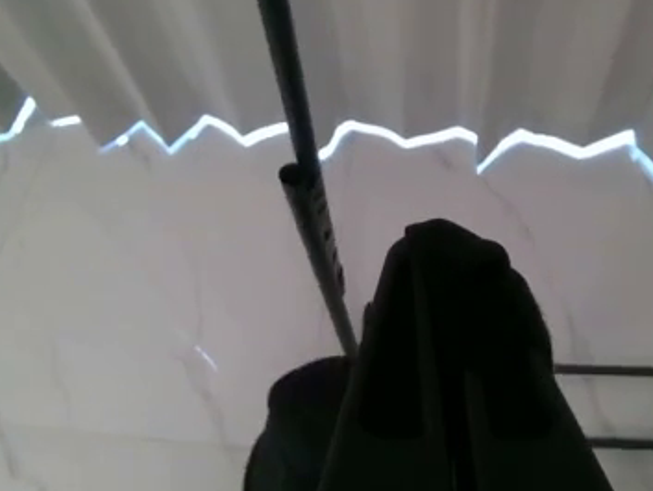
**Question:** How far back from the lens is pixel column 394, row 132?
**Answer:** roughly 1.49 metres

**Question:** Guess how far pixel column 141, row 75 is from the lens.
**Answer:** roughly 1.46 metres

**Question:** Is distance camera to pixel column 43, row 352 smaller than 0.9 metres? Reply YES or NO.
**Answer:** NO

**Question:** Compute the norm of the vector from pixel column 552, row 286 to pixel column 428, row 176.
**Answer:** roughly 0.39 metres

